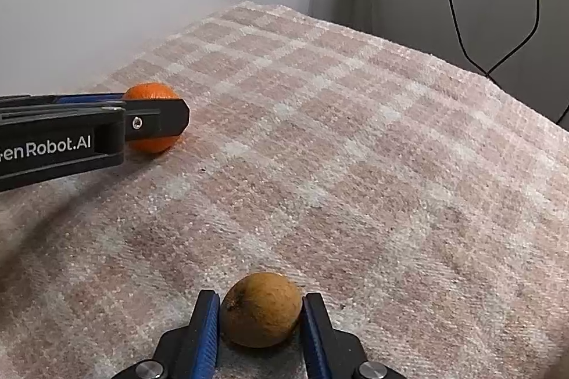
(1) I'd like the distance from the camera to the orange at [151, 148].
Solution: approx. 180 millimetres
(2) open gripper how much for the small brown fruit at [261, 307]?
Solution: approx. 25 millimetres
